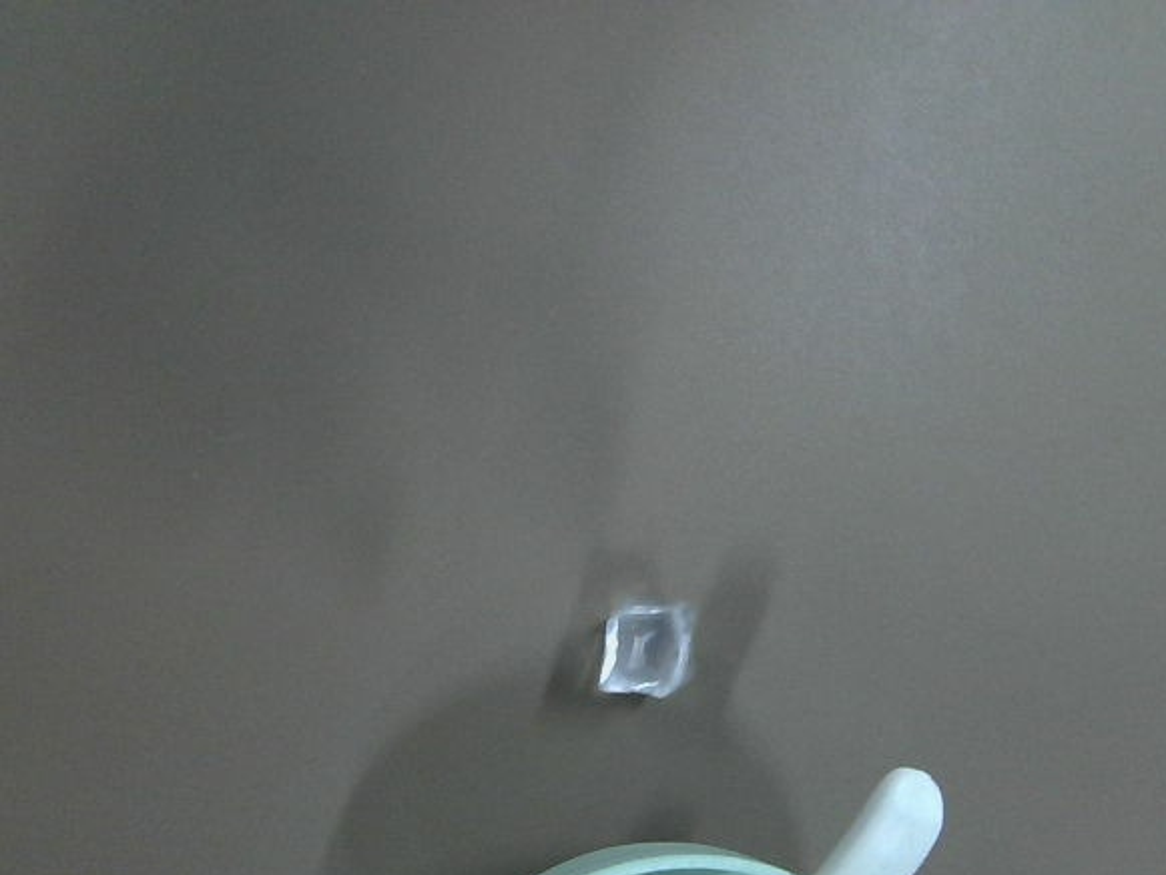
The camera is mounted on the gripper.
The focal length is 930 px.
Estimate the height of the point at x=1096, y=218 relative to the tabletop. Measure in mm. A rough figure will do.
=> Its height is 0 mm.
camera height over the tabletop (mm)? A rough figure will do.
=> The camera is at 259 mm.
